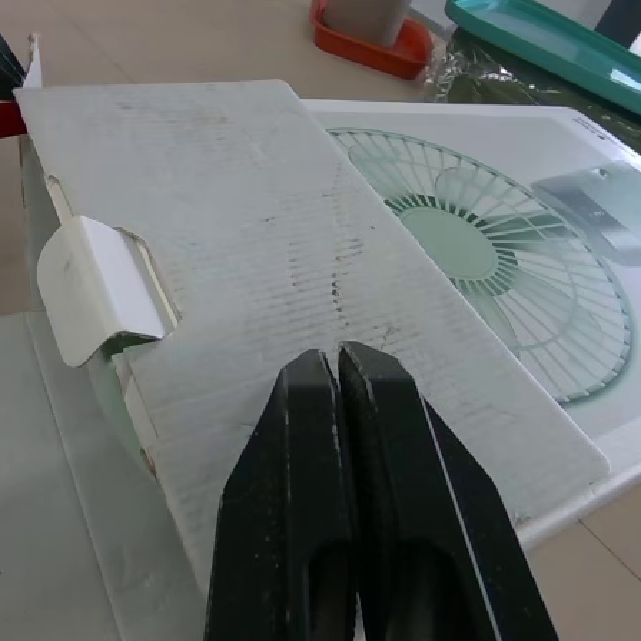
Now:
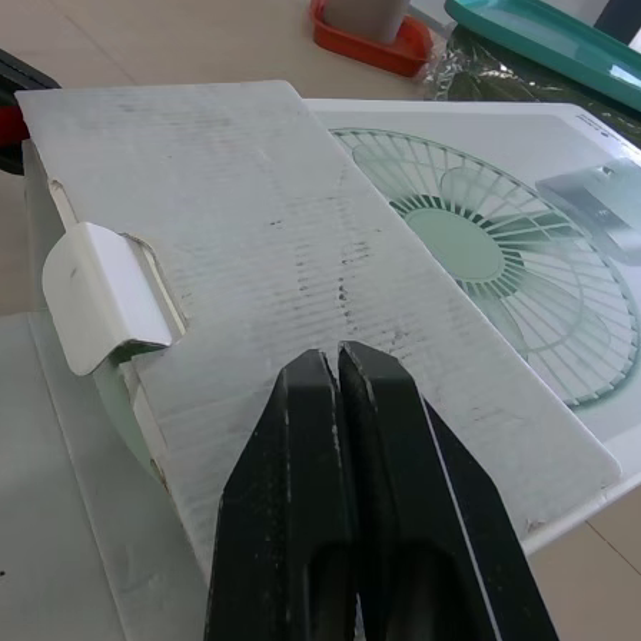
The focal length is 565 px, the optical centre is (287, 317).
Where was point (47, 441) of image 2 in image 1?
[44, 441]
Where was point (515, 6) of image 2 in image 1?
[516, 9]
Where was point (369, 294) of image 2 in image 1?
[366, 295]
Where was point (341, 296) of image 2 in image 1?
[333, 292]
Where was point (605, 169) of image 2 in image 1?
[602, 171]
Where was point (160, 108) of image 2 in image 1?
[159, 108]
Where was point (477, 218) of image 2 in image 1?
[471, 217]
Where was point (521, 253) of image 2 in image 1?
[515, 253]
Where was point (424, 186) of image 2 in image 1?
[419, 186]
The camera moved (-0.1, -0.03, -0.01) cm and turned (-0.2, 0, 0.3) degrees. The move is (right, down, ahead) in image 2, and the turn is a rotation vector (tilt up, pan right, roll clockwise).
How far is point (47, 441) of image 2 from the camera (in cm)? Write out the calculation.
In image 1: (44, 441)
Lens distortion: small
Without the rotation = (44, 441) rotated by (0.2, 0, -0.3) degrees = (45, 440)
Disparity in x = 45 - 47 = -2 px, too small to triangulate
Depth ≈ 16.9 cm
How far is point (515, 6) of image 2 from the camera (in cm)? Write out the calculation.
In image 1: (516, 9)
Lens distortion: small
Without the rotation = (516, 9) rotated by (0.2, 0, -0.3) degrees = (515, 5)
Disparity in y = 5 - 6 = -1 px, too small to triangulate
Depth ≈ 46.8 cm
